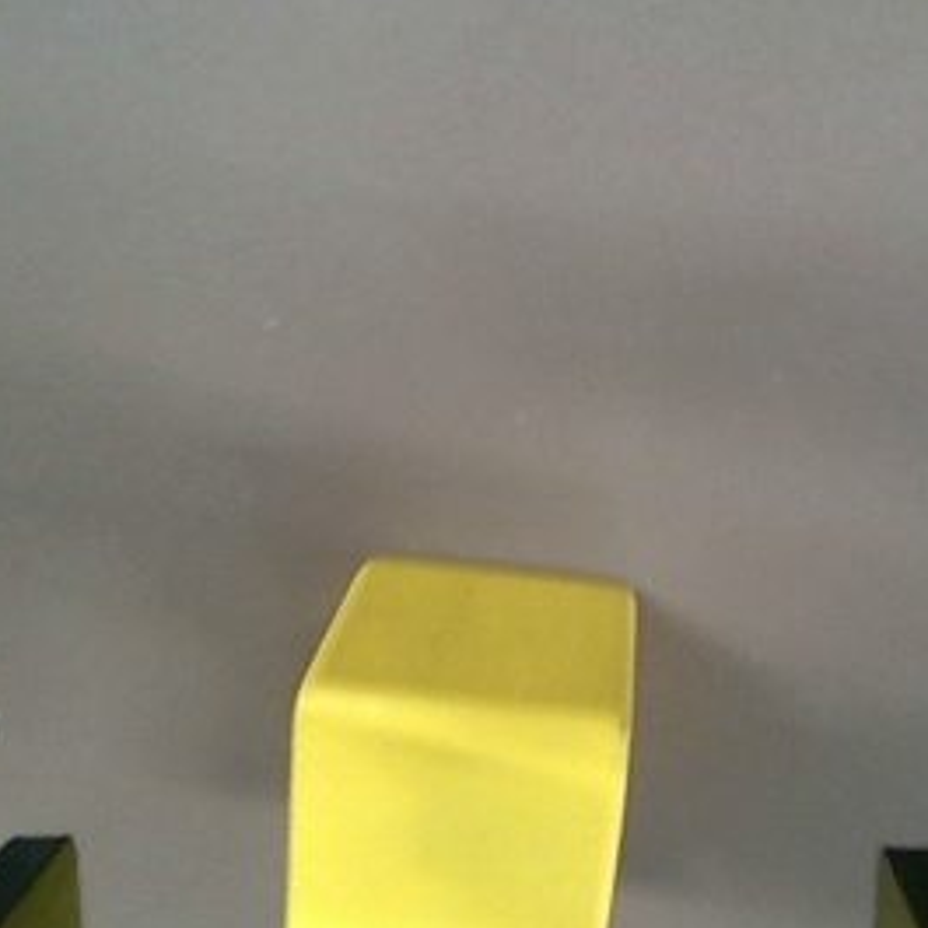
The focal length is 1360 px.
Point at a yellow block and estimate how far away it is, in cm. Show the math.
Pixel: (467, 698)
Edges: (294, 758), (624, 795)
Apparent size = √((624 - 294)² + (795 - 758)²) = 332 px
True size ≈ 4.9 cm
Depth = focal length · true size / apparent size = 1360 · 4.9 / 332 = 20.1 cm
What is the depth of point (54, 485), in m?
0.243
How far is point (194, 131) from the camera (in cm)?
22.3
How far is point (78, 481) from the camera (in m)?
0.242
